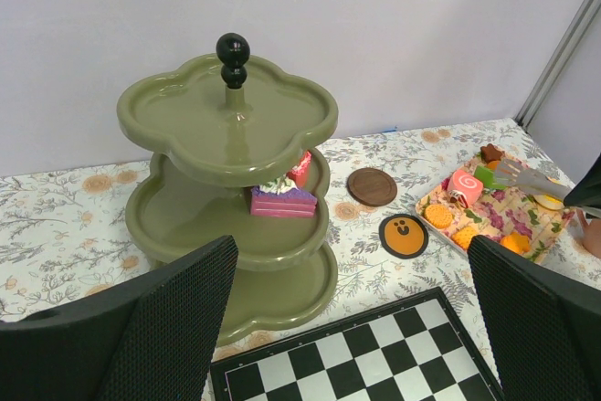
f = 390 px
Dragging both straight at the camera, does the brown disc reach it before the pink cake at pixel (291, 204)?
no
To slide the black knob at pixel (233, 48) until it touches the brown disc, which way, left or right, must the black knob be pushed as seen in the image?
right
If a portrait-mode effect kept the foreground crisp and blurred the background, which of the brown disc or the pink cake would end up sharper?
the pink cake
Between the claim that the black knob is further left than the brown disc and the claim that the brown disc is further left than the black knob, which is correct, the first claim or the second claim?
the first claim
